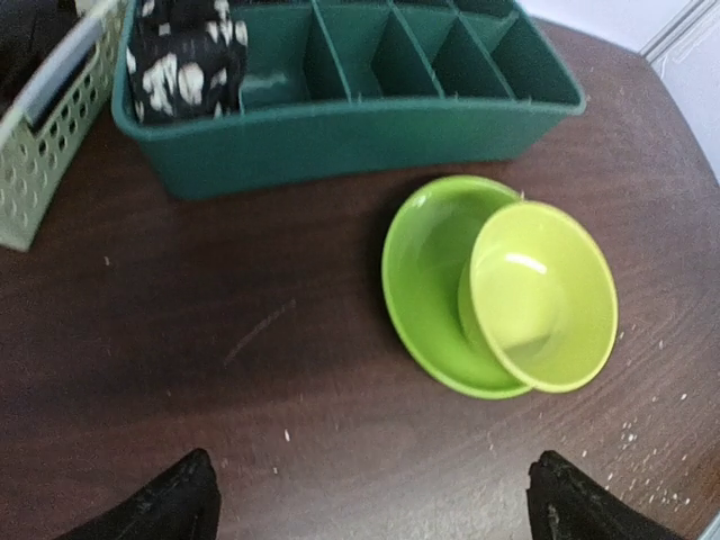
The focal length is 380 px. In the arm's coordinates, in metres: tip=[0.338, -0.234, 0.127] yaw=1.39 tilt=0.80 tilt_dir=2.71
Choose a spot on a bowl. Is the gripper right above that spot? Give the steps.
Bowl: pixel (543, 297)
Going straight down, the gripper lands at: (322, 441)
Gap right in the picture ≈ 0.147 m
Gap up in the picture ≈ 0.092 m
Picture right, in the arm's axes = (cos(yaw), sin(yaw)) = (cos(1.39), sin(1.39)) = (0.180, 0.984)
Picture up, in the arm's axes = (-sin(yaw), cos(yaw)) = (-0.984, 0.180)
Move = gap right · picture right + gap up · picture up = 0.147 · (0.180, 0.984) + 0.092 · (-0.984, 0.180) = (-0.064, 0.161) m
New position = tip + move = (0.338, -0.234) + (-0.064, 0.161) = (0.274, -0.073) m
Distance to move = √((-0.064)² + 0.161²) = 0.173 m
Lined up (within 0.02 m)? 0.173 ≥ 0.02, so no
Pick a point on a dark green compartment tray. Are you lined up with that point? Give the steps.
Dark green compartment tray: pixel (441, 107)
Going straight down, the gripper lands at: (322, 441)
Gap right in the picture ≈ 0.044 m
Gap up in the picture ≈ 0.170 m
Picture right, in the arm's axes = (cos(yaw), sin(yaw)) = (cos(1.39), sin(1.39)) = (0.180, 0.984)
Picture up, in the arm's axes = (-sin(yaw), cos(yaw)) = (-0.984, 0.180)
Move = gap right · picture right + gap up · picture up = 0.044 · (0.180, 0.984) + 0.170 · (-0.984, 0.180) = (-0.159, 0.074) m
New position = tip + move = (0.338, -0.234) + (-0.159, 0.074) = (0.179, -0.160) m
Distance to move = √((-0.159)² + 0.074²) = 0.175 m
Lined up (within 0.02 m)? 0.175 ≥ 0.02, so no
